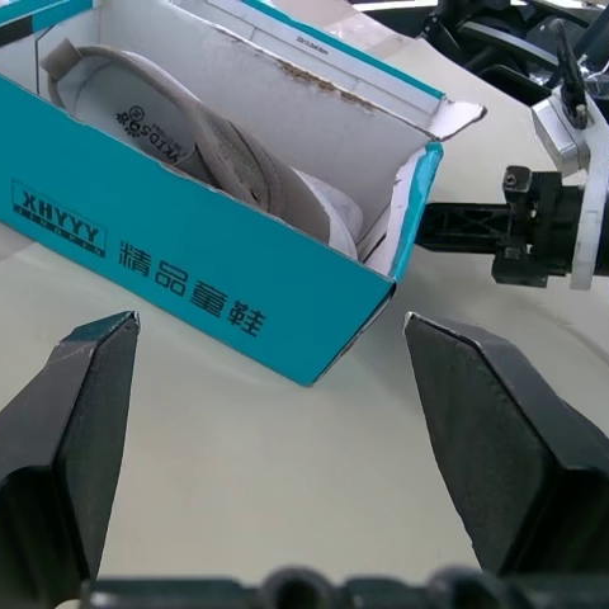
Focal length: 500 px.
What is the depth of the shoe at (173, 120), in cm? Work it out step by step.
True size ≈ 19.6 cm
Opposite edges: (48, 55), (362, 218)
Size in pixels = √((362 − 48)² + (218 − 55)²) = 354 px
Distance from the camera = focal length × true size / size in pixels = 500 × 19.6 / 354 = 27.7 cm
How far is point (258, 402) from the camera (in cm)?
23.8
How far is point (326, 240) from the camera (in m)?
0.239
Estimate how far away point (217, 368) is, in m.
0.244
